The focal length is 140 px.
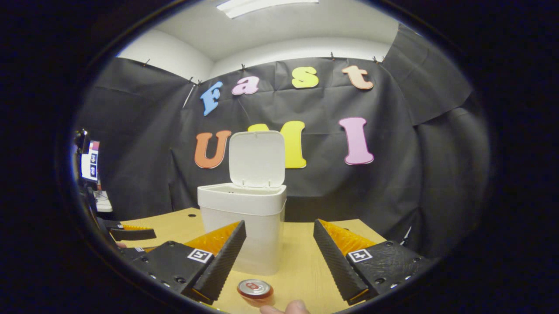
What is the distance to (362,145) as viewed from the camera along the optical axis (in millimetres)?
645

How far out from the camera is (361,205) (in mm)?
641

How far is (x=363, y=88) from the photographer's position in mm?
648

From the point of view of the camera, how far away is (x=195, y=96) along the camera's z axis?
1008 mm

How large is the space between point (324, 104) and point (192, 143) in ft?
3.298

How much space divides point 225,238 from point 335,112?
83.3 centimetres

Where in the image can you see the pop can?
(255, 288)

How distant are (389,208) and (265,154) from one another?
75.9cm

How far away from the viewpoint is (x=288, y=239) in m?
0.520

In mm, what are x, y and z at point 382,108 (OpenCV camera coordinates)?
(594, -362, 606)

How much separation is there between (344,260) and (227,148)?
2.951 ft

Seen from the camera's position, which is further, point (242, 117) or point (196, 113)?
point (196, 113)

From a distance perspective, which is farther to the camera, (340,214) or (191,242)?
(340,214)

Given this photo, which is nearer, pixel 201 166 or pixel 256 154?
pixel 256 154

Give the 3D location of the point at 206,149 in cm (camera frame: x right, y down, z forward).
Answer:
(-54.0, -10.8, 88.9)

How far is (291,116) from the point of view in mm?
788

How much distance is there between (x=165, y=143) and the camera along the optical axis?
2.786ft

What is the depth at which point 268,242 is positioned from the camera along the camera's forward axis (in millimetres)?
258
